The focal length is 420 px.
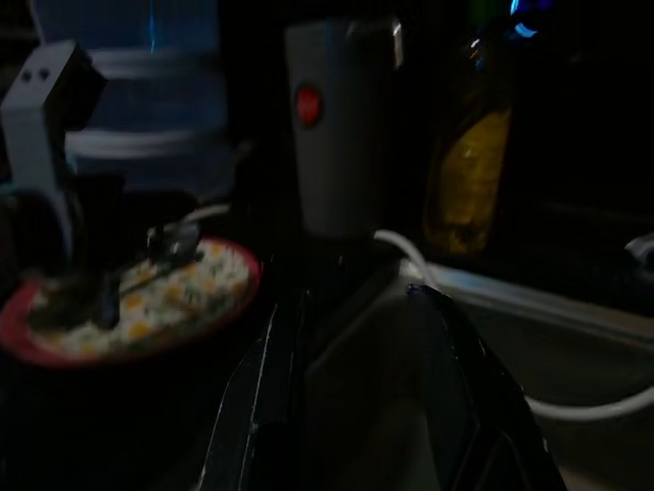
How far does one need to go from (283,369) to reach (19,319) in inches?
13.95

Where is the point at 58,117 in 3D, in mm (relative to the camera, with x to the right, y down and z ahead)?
(-141, -60, 218)

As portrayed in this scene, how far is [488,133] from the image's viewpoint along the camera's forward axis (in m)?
0.429

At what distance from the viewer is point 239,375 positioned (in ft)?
0.245

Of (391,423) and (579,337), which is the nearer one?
(579,337)

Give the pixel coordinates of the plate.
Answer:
(153, 296)

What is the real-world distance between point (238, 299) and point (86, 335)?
120 millimetres

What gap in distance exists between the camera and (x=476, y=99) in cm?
41.9

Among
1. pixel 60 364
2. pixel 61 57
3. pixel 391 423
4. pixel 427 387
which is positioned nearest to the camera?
pixel 427 387

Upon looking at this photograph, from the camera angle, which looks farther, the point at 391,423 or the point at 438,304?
the point at 391,423

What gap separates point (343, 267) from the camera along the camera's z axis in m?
0.451

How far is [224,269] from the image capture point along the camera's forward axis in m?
0.416

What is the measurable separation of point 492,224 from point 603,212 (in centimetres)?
11.6

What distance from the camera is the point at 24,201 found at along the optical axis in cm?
21.9

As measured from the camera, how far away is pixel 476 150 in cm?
44.1

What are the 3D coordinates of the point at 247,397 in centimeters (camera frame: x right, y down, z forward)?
(-1.3, 2.8, 7.0)

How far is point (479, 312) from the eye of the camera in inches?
17.20

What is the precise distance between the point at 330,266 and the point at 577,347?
0.256 metres
